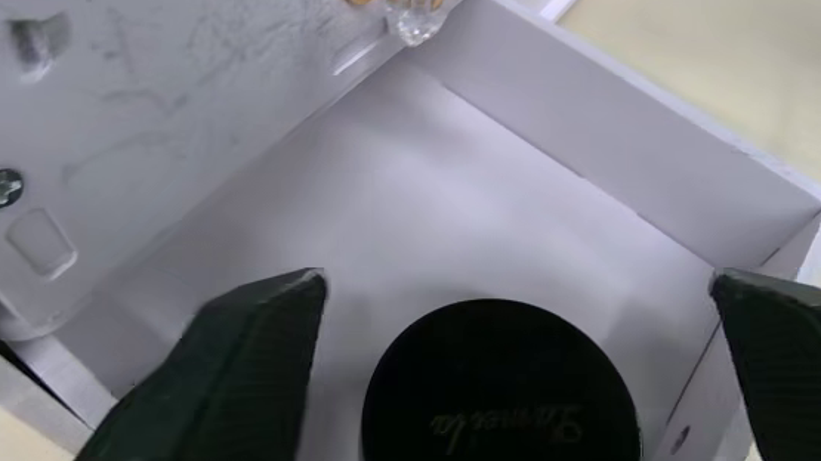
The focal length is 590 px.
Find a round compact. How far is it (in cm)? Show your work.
Position in the image: (500, 432)
Opposite edges: (361, 443), (639, 443)
Span in the image = 639 - 361 = 278 px
Physical span ≈ 4.7 cm
Distance = focal length × physical span / span in the image = 590 × 4.7 / 278 = 10.0 cm
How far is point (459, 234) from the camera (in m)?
0.172
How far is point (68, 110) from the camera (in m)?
0.075
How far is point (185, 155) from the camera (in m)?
0.096
